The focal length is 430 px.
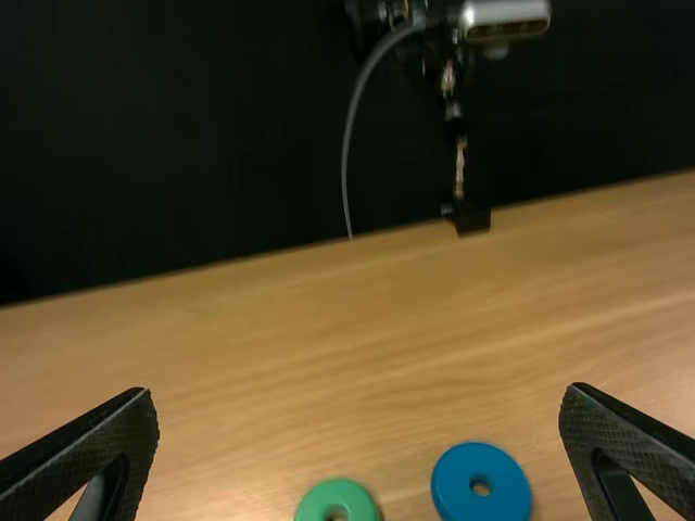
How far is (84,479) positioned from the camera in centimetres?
6.1

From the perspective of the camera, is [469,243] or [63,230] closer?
[469,243]

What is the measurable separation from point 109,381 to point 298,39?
453mm

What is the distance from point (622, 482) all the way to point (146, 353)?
0.47 m

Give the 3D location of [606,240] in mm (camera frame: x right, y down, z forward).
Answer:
(322, -23, 532)

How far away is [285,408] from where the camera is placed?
1.241ft

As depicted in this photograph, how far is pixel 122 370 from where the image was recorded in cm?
43.5

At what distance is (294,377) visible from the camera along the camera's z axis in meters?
0.41

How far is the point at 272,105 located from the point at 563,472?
1.706ft

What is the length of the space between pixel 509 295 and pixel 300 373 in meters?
0.24

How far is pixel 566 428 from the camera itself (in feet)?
0.26

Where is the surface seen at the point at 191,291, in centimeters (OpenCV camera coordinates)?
(-20.0, 4.1, 53.2)

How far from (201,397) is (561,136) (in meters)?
0.67

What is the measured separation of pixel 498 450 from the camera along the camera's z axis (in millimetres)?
306

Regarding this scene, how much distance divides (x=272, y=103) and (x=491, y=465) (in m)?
0.49

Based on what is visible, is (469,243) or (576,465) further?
(469,243)

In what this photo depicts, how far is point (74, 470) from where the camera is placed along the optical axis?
0.06 meters

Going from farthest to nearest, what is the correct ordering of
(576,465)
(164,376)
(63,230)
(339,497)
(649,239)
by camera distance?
1. (63,230)
2. (649,239)
3. (164,376)
4. (339,497)
5. (576,465)

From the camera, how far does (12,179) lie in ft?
1.81

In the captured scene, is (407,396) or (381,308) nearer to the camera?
(407,396)

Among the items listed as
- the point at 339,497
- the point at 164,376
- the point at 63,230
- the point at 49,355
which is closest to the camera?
the point at 339,497

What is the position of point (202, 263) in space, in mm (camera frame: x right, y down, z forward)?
(-237, 8, 679)

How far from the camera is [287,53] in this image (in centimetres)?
54.2
